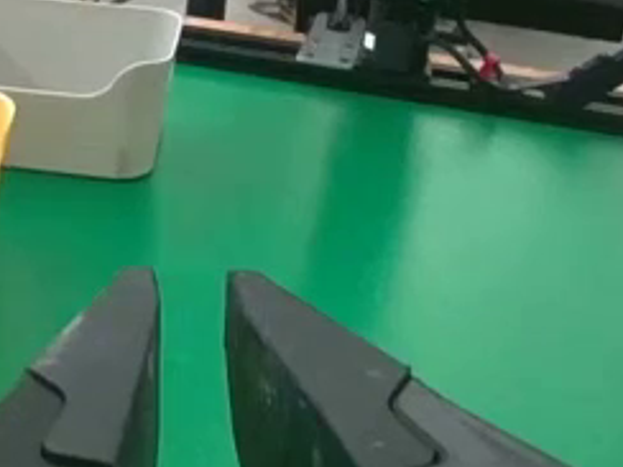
Query: If I'm looking through this camera, how far away is the spot at 34,299? I need it in mm.
Result: 385 millimeters
Query: Which is further off, the spot at 465,419 or the spot at 128,85?
Result: the spot at 128,85
Query: Report the point-to-point distance between the spot at 131,21 and the spot at 455,70. I need it in mm.
Result: 306 millimeters
Query: From where this photo was taken, how far away is the spot at 455,70? I need it in mm.
Result: 758 millimeters
Query: Estimate depth: the spot at 131,21. I need it in mm.
Result: 584 millimeters
Query: Which has the lower depth value, the spot at 384,238 or the spot at 458,70?
Result: the spot at 384,238
Query: Using depth, how far is the spot at 34,299 from the spot at 465,419? I need it in mm.
Result: 344 millimeters
